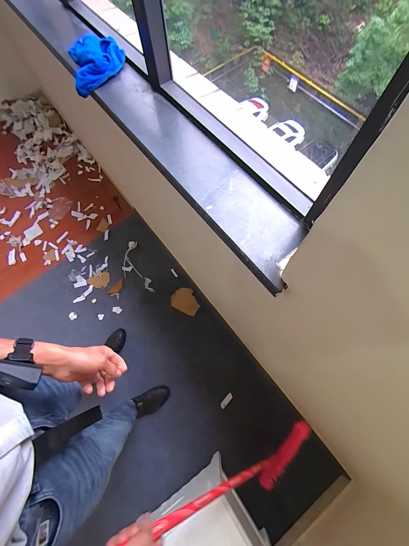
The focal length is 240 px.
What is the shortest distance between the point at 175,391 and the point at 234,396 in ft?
1.01

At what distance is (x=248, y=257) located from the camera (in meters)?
0.48

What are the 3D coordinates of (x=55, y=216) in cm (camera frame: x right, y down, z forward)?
(-102.4, -38.7, 164.9)

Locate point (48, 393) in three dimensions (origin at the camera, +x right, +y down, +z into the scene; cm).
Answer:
(-34.5, 26.5, 52.9)

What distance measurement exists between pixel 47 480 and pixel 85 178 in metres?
1.81

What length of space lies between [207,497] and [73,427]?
377mm

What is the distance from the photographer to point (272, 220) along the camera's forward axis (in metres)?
0.51

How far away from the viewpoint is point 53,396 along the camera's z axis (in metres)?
0.54

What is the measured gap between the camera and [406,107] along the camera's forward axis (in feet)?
1.18

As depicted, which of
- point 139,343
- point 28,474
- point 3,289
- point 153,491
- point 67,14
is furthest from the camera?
point 3,289

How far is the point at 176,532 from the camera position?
0.70 m

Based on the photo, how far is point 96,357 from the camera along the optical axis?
0.46m

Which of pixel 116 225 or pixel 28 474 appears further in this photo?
pixel 116 225

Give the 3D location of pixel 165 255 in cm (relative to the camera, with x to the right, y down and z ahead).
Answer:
(-24.9, -11.2, 152.3)

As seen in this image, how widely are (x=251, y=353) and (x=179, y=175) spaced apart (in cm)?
100.5

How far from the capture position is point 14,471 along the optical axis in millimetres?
277

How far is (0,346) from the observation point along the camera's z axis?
15.17 inches

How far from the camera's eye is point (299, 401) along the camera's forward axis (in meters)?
1.12

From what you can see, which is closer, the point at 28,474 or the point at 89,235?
the point at 28,474

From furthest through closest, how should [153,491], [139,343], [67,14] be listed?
[139,343] > [153,491] > [67,14]

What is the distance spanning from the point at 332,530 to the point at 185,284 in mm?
1216

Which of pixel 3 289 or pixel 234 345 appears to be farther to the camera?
pixel 3 289

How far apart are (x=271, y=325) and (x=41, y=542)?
1.01 m
